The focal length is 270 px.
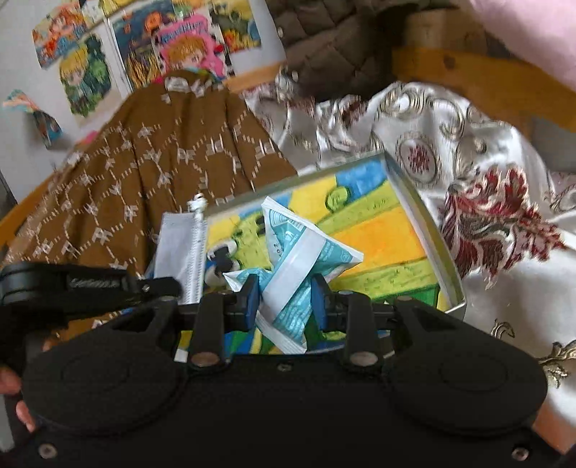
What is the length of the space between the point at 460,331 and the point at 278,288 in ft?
0.30

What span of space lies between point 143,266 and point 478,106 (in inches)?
22.70

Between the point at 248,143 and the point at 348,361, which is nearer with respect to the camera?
the point at 348,361

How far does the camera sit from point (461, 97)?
31.9cm

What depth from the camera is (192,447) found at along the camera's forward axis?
34 mm

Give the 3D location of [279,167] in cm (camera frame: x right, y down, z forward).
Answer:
(-2.2, -10.9, 42.8)

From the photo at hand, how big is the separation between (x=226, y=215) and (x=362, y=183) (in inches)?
7.13

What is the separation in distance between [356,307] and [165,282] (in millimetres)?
154

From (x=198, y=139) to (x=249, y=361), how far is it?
53.2 centimetres

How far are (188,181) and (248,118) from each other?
6.61 inches

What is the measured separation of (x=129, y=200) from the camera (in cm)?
44.6

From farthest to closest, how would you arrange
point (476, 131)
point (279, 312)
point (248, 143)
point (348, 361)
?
point (248, 143)
point (476, 131)
point (279, 312)
point (348, 361)

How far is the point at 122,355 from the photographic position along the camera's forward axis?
52 mm

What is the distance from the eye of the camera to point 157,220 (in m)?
0.43

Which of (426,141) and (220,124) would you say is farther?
(220,124)

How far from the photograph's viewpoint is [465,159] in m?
0.29

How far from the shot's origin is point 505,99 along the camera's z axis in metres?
0.24

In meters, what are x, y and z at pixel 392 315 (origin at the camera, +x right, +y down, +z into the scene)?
(0.035, 0.028, 0.088)

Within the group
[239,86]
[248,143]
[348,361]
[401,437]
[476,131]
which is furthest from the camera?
[239,86]

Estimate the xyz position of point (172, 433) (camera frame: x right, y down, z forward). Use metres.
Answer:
(-0.022, 0.037, 0.036)

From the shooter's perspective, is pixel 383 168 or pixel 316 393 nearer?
pixel 316 393

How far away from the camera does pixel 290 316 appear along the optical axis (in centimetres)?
13.9

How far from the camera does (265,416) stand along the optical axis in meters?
0.04
